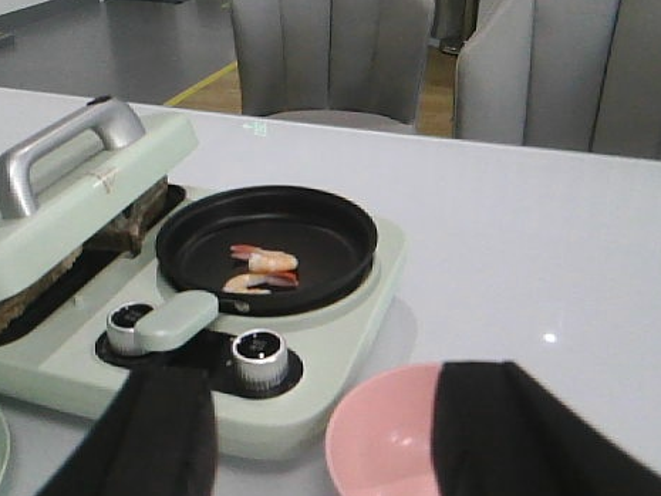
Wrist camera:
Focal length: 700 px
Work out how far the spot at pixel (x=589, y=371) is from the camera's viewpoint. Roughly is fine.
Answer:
51 cm from the camera.
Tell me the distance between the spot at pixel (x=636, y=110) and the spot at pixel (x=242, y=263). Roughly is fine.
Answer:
About 94 cm.
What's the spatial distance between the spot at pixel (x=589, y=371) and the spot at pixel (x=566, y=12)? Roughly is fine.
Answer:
About 89 cm, straight-line.
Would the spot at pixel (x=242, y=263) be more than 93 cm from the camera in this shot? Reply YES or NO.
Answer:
NO
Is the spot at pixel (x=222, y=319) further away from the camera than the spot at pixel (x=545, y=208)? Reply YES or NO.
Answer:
NO
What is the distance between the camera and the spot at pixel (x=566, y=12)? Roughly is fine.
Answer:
I'd estimate 122 cm.
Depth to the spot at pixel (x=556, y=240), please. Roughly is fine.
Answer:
I'd say 67 cm.
